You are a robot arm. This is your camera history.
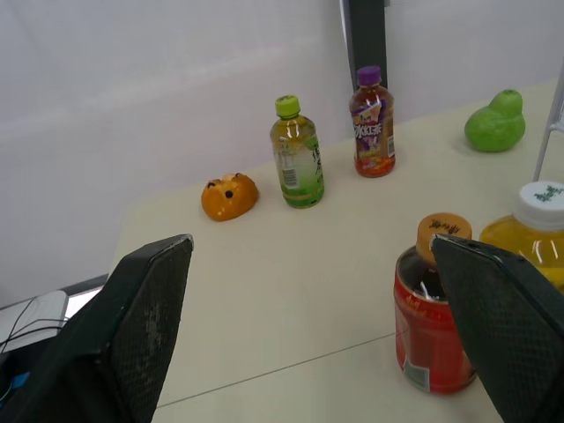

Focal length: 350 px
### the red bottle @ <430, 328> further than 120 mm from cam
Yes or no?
Yes.

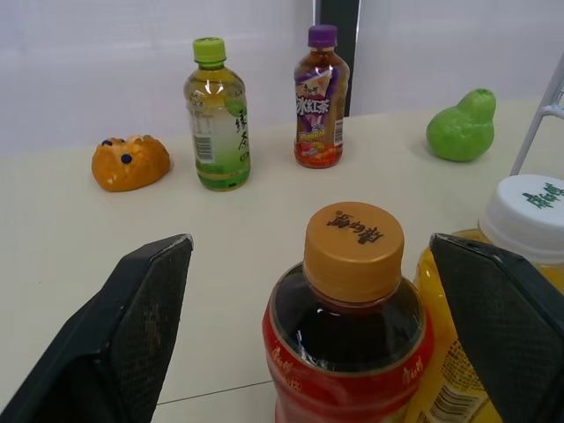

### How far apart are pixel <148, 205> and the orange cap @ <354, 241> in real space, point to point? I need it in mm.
335 mm.

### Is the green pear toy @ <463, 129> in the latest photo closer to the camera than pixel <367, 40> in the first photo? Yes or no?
Yes.

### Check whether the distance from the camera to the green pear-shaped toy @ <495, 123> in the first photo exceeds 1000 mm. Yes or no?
No.

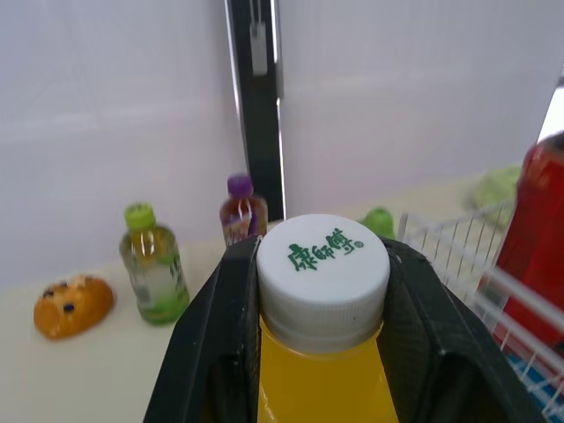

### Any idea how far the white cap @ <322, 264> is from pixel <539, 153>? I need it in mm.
147 mm.

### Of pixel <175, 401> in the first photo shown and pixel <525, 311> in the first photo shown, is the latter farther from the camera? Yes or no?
No.

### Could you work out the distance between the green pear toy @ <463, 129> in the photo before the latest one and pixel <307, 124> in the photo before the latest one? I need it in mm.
188 mm.

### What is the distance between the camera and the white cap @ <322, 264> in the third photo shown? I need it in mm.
78 mm.

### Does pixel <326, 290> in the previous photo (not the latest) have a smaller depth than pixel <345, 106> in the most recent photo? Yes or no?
Yes.

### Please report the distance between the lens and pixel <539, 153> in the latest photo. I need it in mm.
163 mm.

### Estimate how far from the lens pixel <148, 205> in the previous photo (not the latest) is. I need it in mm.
387 mm.

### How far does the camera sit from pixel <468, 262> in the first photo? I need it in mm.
84 mm.

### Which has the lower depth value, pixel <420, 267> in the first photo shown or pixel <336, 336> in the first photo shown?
Pixel <420, 267> in the first photo shown.

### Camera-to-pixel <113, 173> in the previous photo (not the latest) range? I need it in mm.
393 mm.

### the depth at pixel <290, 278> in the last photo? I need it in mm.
76 mm.

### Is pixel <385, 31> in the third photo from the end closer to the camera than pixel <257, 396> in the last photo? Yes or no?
No.

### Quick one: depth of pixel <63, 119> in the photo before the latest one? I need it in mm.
612 mm.

